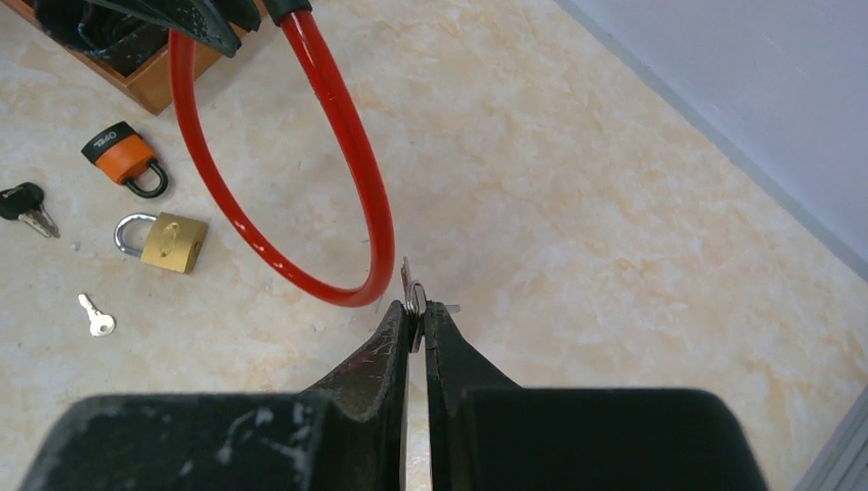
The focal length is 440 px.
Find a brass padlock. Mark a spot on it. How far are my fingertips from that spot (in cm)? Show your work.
Where the fingertips would meet: at (422, 309), depth ~ 14.9 cm
Brass padlock: at (176, 235), depth ~ 38.1 cm
Ahead = object depth - fingertip depth = 38.1 - 14.9 = 23.2 cm
Right of the fingertips ~ -21.9 cm
Down from the fingertips ~ -3.2 cm
Distance = sqrt(ahead**2 + right**2 + down**2) = sqrt(23.2**2 + (-21.9)**2 + (-3.2)**2) = 32.1 cm
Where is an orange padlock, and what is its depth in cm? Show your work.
Location: (116, 150)
Opposite edges: (99, 133), (160, 193)
Size in the image = sqrt((160 - 99)**2 + (193 - 133)**2) = 86 px
Actual size ~ 7.4 cm
Depth = focal length * actual size / size in the image = 440 * 7.4 / 86 = 37.9 cm
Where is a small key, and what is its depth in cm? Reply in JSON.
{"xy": [100, 319], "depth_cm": 37.3}
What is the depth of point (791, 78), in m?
0.402
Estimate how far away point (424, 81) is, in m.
0.459
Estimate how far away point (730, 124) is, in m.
0.476
